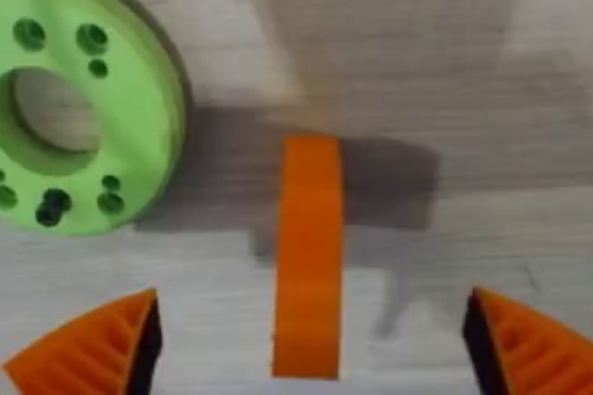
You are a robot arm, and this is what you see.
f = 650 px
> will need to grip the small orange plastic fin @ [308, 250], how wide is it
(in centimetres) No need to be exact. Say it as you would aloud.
Two centimetres
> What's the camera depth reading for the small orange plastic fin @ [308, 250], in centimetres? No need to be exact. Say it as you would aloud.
Nineteen centimetres
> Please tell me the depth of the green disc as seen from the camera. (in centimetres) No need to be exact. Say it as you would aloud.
Twenty centimetres
